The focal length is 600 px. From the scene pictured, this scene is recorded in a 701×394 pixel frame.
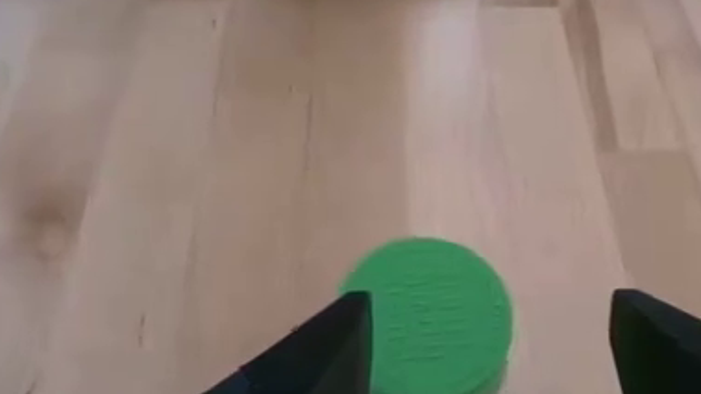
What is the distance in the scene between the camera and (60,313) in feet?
0.85

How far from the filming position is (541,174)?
0.28 metres

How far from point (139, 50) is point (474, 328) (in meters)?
0.26

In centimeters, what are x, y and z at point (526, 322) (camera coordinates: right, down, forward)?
(7.3, 5.2, 23.9)

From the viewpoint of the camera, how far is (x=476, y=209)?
27.1 centimetres

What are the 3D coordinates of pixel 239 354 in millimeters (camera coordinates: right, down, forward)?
(-42, 62, 242)

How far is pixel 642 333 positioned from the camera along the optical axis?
0.09m

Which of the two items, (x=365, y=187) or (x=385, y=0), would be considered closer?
(x=365, y=187)

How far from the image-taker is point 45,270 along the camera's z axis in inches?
10.59

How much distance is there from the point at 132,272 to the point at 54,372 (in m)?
0.05

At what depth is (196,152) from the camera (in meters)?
0.30

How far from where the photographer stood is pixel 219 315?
25.2 cm

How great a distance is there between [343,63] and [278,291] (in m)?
0.13

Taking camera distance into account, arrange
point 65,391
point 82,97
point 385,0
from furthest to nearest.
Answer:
1. point 385,0
2. point 82,97
3. point 65,391

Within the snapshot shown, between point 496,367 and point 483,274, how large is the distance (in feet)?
0.08

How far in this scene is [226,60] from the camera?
0.33 m

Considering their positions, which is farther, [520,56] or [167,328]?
[520,56]

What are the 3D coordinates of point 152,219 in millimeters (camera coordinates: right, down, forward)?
(-85, 10, 279)

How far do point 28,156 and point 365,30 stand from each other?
177 millimetres

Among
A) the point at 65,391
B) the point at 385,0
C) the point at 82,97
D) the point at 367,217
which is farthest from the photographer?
the point at 385,0

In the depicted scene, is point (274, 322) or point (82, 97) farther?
point (82, 97)

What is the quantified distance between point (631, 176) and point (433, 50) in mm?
127

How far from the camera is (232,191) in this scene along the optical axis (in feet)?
0.94
